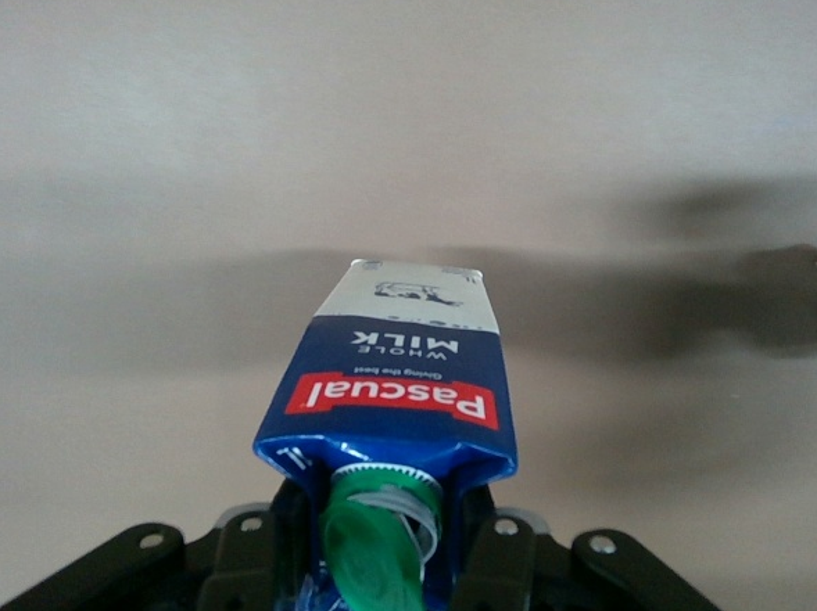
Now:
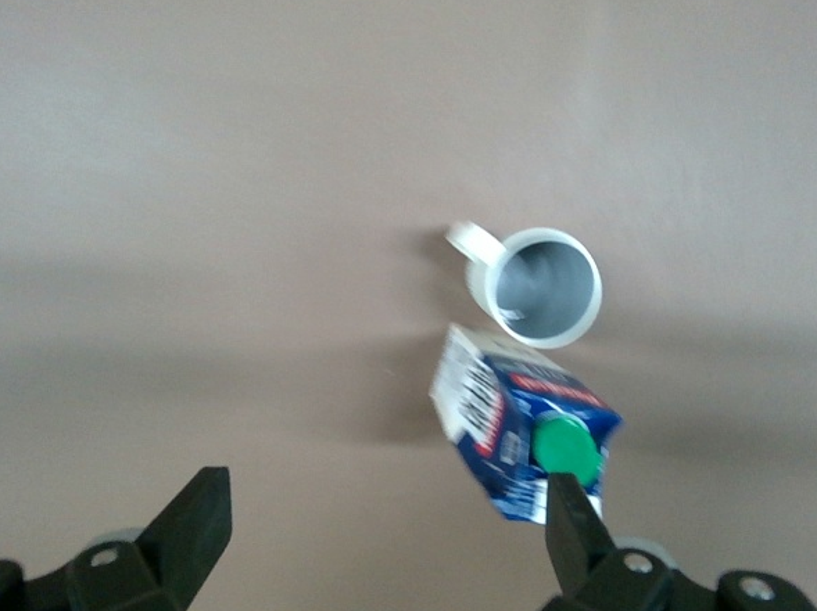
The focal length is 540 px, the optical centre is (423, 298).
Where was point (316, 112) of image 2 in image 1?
[678, 128]
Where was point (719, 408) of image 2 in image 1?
out of view
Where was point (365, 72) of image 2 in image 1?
[736, 75]
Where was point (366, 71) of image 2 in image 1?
[738, 73]
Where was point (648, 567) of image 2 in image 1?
on the gripper
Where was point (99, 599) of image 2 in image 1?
on the gripper
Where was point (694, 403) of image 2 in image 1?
out of view
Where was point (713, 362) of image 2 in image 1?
out of view
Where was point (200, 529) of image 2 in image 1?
on the gripper
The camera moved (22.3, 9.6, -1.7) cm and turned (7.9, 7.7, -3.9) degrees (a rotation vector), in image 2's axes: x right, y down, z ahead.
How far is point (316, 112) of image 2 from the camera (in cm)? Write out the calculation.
Same point in image 1: (678, 128)
Lens distortion: small
Corrected for the turn = (678, 128) rotated by (-7.9, -7.7, 3.9) degrees = (595, 227)
Disparity in x = 595 - 316 = 279 px
Pixels from centre = 595 - 423 = 172 px
Depth = (focal length · move right - pixels from centre · move ahead) / disparity = (540 · 22.3 - 172 · (-1.7)) / 279 = (12042 - (-292.4)) / 279 = 12334.4 / 279 = 44.2 cm
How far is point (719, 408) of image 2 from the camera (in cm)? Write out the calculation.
Same point in image 1: out of view, so can't triangulate
Depth ≈ 51.5 cm
